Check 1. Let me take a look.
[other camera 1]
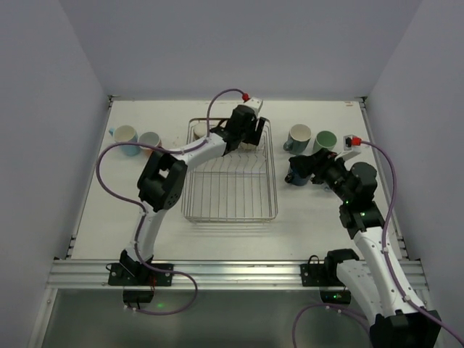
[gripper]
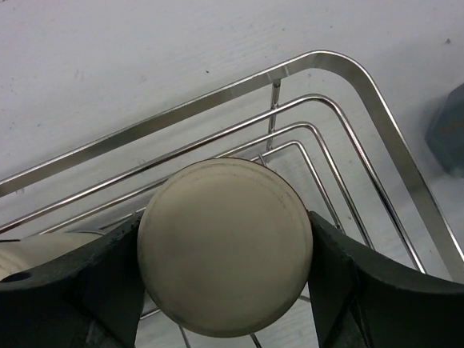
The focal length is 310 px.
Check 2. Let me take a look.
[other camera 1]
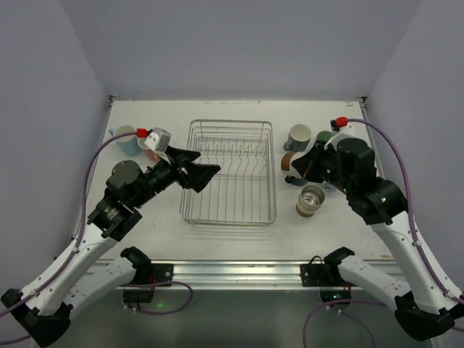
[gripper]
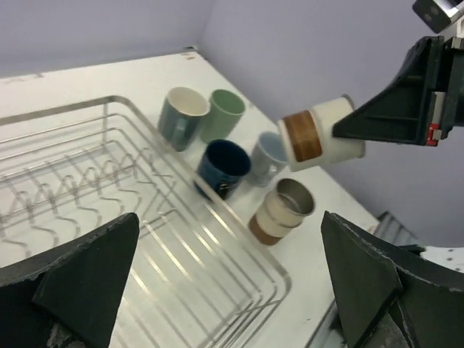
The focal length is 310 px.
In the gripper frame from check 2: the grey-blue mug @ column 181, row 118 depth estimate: 55.1 centimeters.
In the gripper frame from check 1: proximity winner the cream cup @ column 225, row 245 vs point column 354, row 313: Point column 354, row 313.
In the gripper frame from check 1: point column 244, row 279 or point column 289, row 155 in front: Point column 244, row 279.
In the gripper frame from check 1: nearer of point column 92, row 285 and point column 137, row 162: Point column 92, row 285.
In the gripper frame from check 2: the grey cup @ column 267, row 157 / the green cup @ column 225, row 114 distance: 11.7 centimeters.
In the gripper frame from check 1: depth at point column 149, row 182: 22.8 centimeters.
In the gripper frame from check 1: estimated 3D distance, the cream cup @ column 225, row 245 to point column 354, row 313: 4.5 centimeters.
